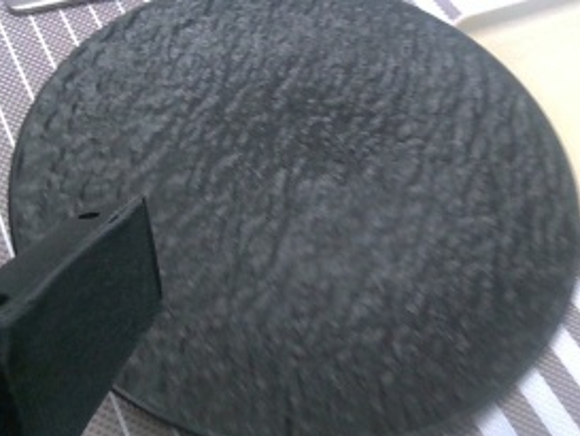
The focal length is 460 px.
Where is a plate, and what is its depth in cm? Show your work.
Location: (300, 213)
Edges: (11, 227), (576, 227)
Apparent size = 576 - 11 = 565 px
Actual size ≈ 19.7 cm
Distance from the camera = focal length * actual size / apparent size = 460 * 19.7 / 565 = 16.0 cm
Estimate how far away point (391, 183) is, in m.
0.186
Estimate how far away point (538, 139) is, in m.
0.201
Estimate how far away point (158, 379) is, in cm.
13.1
